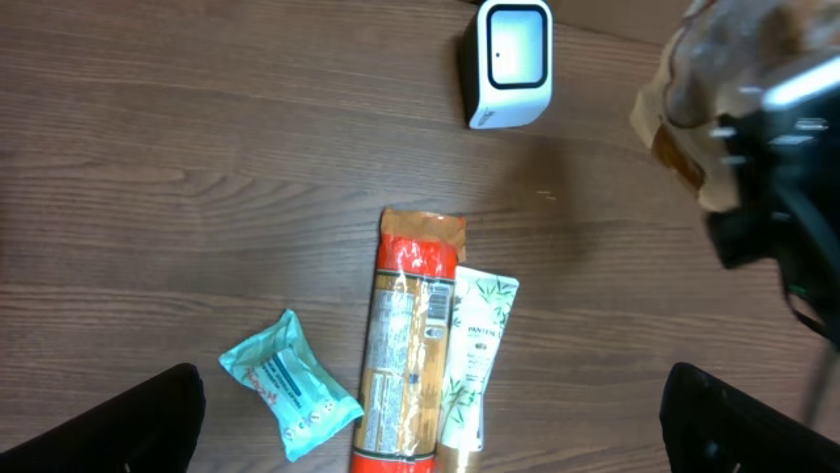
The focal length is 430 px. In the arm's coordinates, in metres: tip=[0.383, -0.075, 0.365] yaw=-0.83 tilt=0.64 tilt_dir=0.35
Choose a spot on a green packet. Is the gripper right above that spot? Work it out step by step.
Green packet: pixel (272, 365)
Going straight down, the gripper lands at: (325, 312)
Offset right in the image ≈ -0.050 m
Offset up in the image ≈ -0.048 m
Image right, in the arm's axes = (cos(yaw), sin(yaw)) = (cos(-0.83), sin(-0.83)) = (0.675, -0.738)
Image up, in the arm's axes = (-sin(yaw), cos(yaw)) = (0.738, 0.675)
Move = offset right · image right + offset up · image up = -0.050 · (0.675, -0.738) + (-0.048) · (0.738, 0.675) = (-0.069, 0.004) m
Goal = tip + move = (0.383, -0.075) + (-0.069, 0.004) = (0.314, -0.071) m
Length of the move = √((-0.069)² + 0.004²) = 0.069 m
Lined up (within 0.02 m)? 0.069 ≥ 0.02, so no
